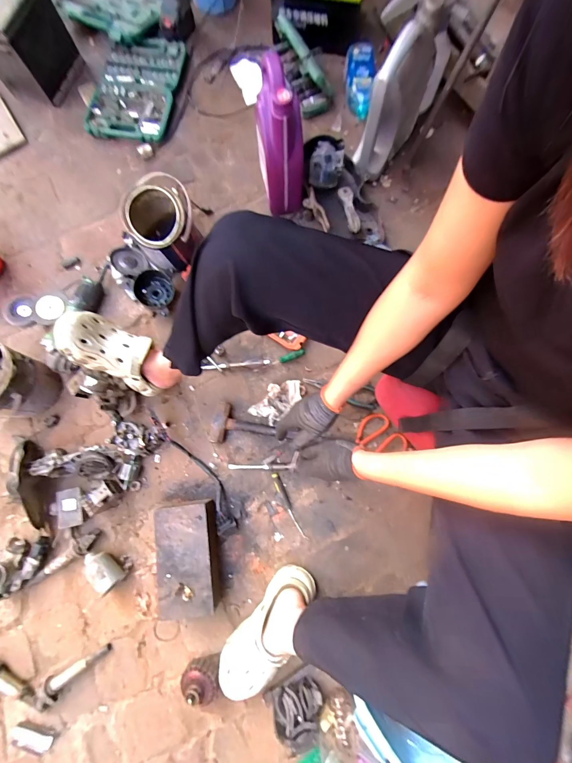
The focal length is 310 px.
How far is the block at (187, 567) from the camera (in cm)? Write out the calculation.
Opposite edges: (185, 503), (190, 619)
Real size ≈ 26.5 cm
Size in pixels = sqrt((190 - 185)^2 + (619 - 503)^2) = 116 px
Depth = focal length * real size / size in pixels = 310 * 26.5 / 116 = 70.8 cm
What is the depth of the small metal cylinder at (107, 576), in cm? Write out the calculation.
Opposite edges: (87, 554), (114, 586)
Real size ≈ 9.4 cm
Size in pixels = sqrt((114 - 87)^2 + (586 - 554)^2) = 42 px
Depth = focal length * real size / size in pixels = 310 * 9.4 / 42 = 69.4 cm
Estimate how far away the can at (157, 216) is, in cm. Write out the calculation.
Opposite edges: (142, 177), (183, 272)
Real size ≈ 26.2 cm
Size in pixels = sqrt((183 - 142)^2 + (272 - 177)^2) = 103 px
Depth = focal length * real size / size in pixels = 310 * 26.2 / 103 = 78.9 cm
